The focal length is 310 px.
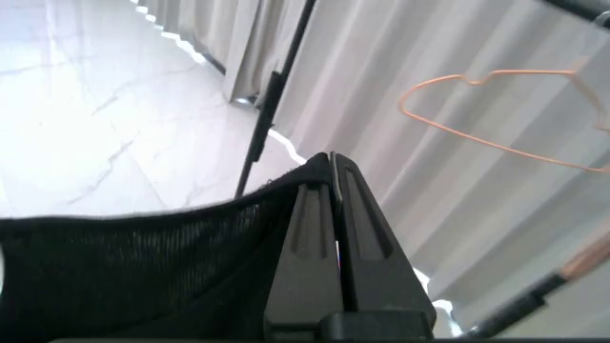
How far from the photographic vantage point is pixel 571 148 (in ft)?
3.111

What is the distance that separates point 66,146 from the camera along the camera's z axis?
4.216ft

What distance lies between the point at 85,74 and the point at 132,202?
3.181ft

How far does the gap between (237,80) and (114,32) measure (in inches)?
39.45

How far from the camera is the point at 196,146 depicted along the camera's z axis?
1.587 metres

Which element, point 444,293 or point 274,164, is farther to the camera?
point 274,164

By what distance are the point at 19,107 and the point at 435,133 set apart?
1805mm

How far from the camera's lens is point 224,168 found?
1.539 meters

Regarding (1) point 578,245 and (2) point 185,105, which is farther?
(2) point 185,105

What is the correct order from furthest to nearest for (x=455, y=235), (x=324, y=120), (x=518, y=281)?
1. (x=324, y=120)
2. (x=455, y=235)
3. (x=518, y=281)

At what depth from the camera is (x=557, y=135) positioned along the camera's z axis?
0.970m

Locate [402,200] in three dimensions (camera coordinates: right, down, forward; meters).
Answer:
(0.456, 0.129, 1.400)

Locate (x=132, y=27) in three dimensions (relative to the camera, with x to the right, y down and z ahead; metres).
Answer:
(-1.271, -1.091, 2.287)

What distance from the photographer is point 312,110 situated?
1.675 metres

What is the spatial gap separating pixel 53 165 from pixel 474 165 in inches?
64.38

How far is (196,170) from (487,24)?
131.0 cm

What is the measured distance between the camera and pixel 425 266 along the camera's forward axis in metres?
1.411

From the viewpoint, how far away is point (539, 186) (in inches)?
40.31

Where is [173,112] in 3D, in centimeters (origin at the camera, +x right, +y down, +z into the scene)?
(-71.7, -33.2, 171.7)

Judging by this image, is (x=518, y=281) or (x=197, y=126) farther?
(x=197, y=126)

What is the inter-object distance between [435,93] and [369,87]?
301 mm

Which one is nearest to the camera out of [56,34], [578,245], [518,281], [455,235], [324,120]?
[578,245]

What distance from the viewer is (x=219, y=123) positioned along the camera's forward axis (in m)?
1.794
